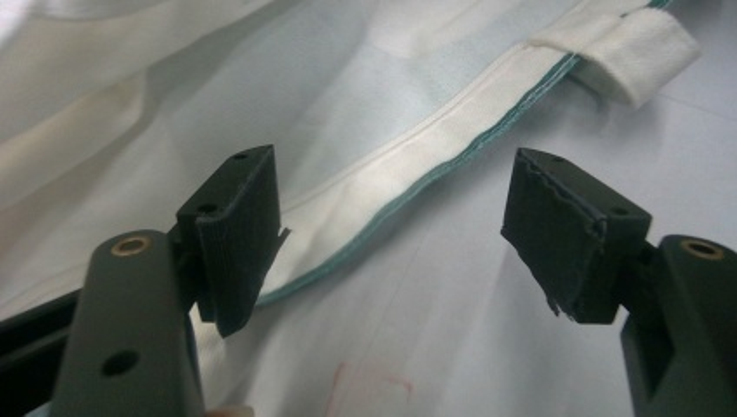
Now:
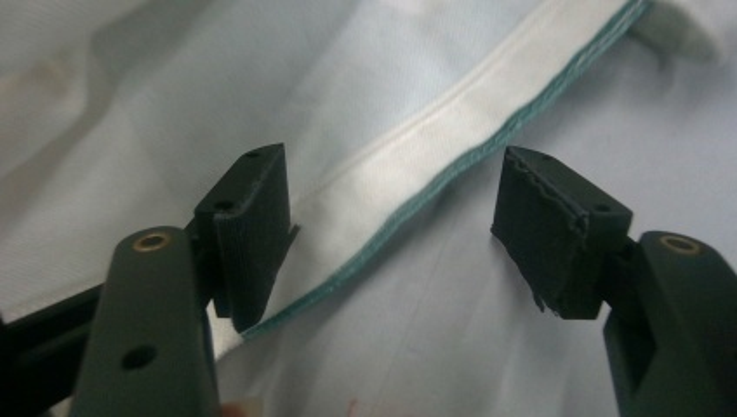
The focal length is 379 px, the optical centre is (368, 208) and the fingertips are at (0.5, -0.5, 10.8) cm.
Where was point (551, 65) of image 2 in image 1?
[508, 100]
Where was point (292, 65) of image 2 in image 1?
[303, 93]
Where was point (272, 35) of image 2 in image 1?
[285, 68]
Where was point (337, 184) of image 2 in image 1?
[333, 189]
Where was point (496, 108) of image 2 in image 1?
[464, 133]
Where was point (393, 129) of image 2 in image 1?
[382, 146]
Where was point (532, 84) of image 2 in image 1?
[493, 114]
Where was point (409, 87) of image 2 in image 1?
[397, 115]
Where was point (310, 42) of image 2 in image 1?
[318, 76]
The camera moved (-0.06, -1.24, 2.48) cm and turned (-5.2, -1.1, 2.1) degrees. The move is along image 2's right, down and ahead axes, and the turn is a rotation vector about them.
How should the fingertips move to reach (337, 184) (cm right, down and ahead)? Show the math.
Same point in image 1: (333, 189)
Lens distortion: small
Corrected for the turn = (333, 189) rotated by (5.2, 1.1, -2.1) degrees = (339, 156)
Shift in y = 156 - 184 = -28 px
Pixels from centre = 156 - 208 = -52 px
Depth = (focal length × move down - pixels from centre × move ahead) / shift = (379 × (-1.24) - (-52) × 2.48) / (-28) = (-469.96 - (-128.96)) / (-28) = -341 / (-28) = 12.2 cm
Right of the camera = (x - centre x) × depth / focal length = (337 - 368) × 12.2 / 379 = -1.0 cm
Down from the camera = (y - centre y) × depth / focal length = (184 - 208) × 12.2 / 379 = -0.8 cm
Offset = (right, down, depth) - fingertips = (-1.0, -0.8, 12.2) - (0.5, -0.5, 10.8) = (-1.5, -0.3, 1.4) cm
Is that point where the fingertips would close? maybe
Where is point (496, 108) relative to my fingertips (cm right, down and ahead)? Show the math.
Same point in image 1: (464, 133)
Lens distortion: small
Corrected for the turn = (464, 133) rotated by (5.2, 1.1, -2.1) degrees = (471, 92)
Shift in x = 471 - 496 = -25 px
Pixels from centre = 471 - 368 = 103 px
Depth = (focal length × move right - pixels from centre × move ahead) / shift = (379 × (-0.06) - 103 × 2.48) / (-25) = (-22.74 - 255.44) / (-25) = -278.18 / (-25) = 11.1 cm
Right of the camera = (x - centre x) × depth / focal length = (496 - 368) × 11.1 / 379 = 3.7 cm
Down from the camera = (y - centre y) × depth / focal length = (108 - 208) × 11.1 / 379 = -2.9 cm
Offset = (right, down, depth) - fingertips = (3.7, -2.9, 11.1) - (0.5, -0.5, 10.8) = (3.2, -2.4, 0.3) cm
Is that point where the fingertips would close? no
